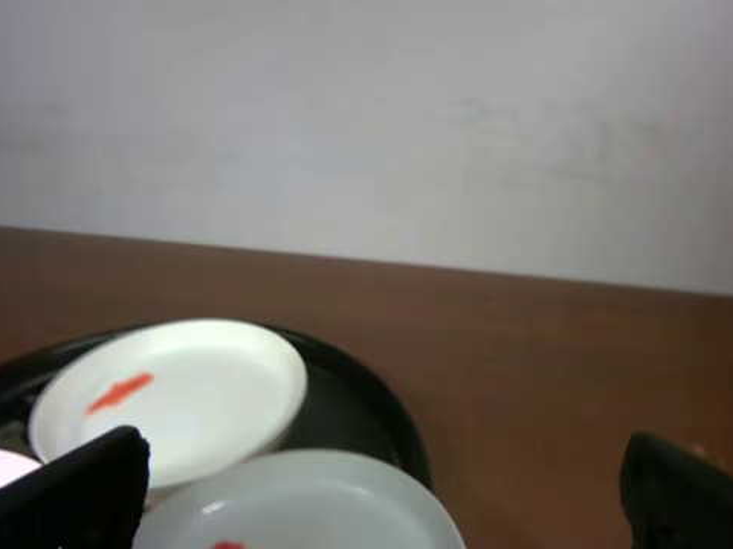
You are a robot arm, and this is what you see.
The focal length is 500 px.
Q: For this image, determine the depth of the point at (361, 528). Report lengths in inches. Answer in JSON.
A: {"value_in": 10.8}
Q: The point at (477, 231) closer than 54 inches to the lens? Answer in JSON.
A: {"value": true}
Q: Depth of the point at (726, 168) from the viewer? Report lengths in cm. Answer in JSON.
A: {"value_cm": 53.8}
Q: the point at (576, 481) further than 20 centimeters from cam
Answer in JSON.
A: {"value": true}
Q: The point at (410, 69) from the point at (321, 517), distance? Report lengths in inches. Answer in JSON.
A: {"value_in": 18.2}
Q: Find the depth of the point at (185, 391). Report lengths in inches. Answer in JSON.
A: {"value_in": 15.7}
